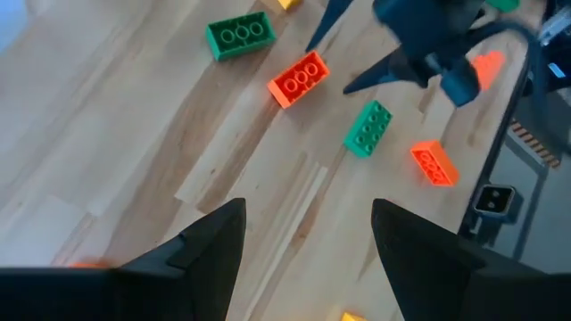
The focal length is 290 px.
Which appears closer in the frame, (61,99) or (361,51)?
(61,99)

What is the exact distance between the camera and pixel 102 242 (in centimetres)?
26.0

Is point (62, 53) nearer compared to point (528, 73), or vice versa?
point (62, 53)

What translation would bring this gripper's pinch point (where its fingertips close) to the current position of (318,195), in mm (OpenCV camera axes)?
(26, 19, 231)

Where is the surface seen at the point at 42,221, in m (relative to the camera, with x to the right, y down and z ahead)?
(-0.210, 0.050, 0.245)

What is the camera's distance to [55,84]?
25.1 centimetres

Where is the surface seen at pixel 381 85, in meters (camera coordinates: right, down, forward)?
(0.123, -0.103, 0.379)

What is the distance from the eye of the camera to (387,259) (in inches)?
3.74

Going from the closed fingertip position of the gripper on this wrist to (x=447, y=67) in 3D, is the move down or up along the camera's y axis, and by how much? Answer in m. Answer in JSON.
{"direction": "up", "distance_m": 0.094}

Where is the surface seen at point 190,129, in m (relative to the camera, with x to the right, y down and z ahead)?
(-0.098, -0.034, 0.291)

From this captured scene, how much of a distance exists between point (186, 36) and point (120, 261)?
228 millimetres

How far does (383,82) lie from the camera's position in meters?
0.26

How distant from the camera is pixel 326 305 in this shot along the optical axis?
1.114 ft

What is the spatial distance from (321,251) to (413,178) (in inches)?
6.48

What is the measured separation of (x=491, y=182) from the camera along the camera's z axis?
43.9 centimetres

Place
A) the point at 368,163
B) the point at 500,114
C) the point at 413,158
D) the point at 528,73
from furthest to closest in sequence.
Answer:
1. the point at 528,73
2. the point at 500,114
3. the point at 413,158
4. the point at 368,163

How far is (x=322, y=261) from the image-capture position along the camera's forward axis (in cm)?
33.9

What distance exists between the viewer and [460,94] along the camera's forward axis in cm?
22.8

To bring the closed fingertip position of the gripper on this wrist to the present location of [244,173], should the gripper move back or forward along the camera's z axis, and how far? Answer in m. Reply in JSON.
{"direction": "forward", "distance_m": 0.200}

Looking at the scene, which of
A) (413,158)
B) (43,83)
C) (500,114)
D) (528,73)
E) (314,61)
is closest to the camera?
(43,83)

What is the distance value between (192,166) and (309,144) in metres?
0.13

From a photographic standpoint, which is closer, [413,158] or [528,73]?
[413,158]

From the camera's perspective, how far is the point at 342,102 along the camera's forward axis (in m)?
0.36

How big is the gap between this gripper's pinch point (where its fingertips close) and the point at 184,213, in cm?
21.2

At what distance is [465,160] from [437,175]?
3.11 inches

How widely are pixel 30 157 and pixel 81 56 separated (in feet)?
0.32

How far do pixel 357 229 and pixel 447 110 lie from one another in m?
0.23
